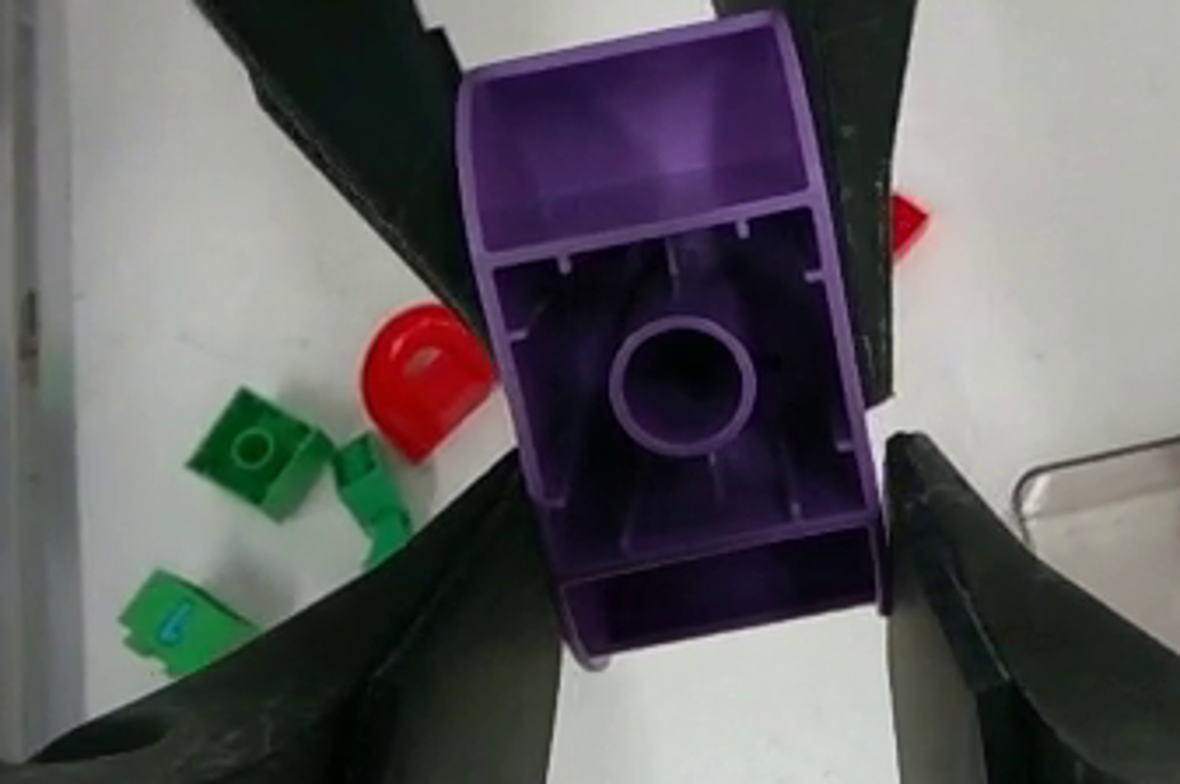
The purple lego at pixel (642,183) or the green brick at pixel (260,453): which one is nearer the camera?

purple lego

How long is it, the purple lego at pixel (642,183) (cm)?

6.0

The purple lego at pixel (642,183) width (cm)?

3.3

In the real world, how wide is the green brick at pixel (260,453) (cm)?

3.7

